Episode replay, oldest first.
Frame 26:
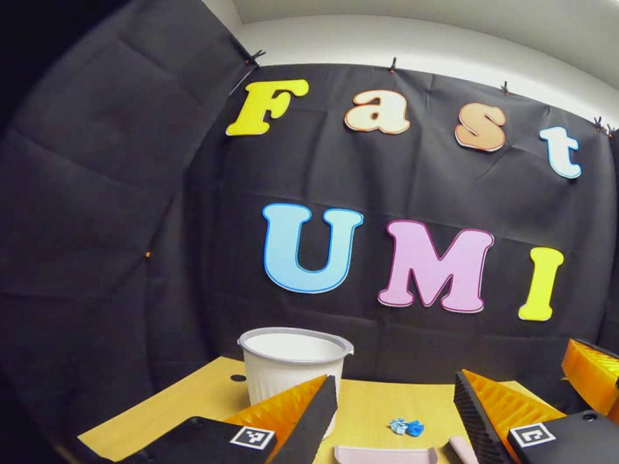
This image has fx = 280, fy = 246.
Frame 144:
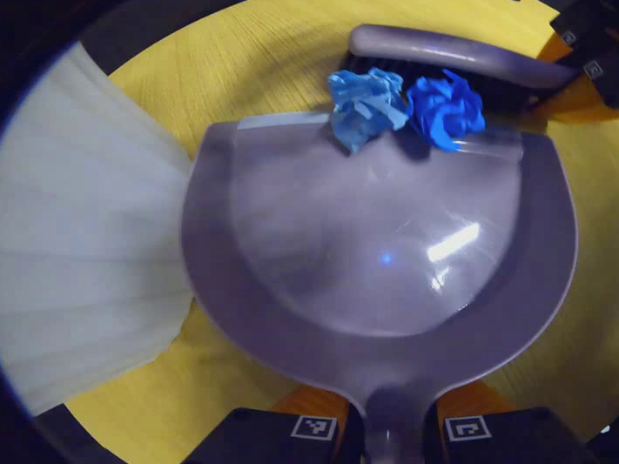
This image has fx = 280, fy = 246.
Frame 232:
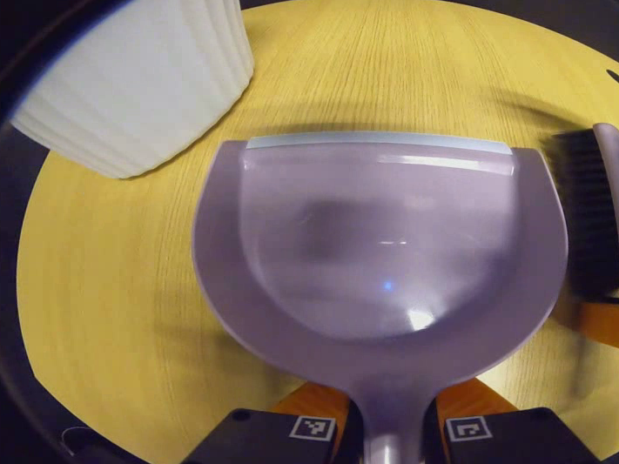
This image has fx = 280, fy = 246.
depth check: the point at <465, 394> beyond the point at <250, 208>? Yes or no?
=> no
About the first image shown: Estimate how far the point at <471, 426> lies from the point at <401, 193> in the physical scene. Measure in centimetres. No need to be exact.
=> about 84 cm
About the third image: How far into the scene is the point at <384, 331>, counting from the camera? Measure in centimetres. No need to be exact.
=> about 13 cm
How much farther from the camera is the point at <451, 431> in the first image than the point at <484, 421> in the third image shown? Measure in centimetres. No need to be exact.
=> 36 cm
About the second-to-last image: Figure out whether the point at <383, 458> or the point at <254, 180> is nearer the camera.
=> the point at <383, 458>
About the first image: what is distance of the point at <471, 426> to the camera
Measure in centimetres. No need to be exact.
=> about 7 cm
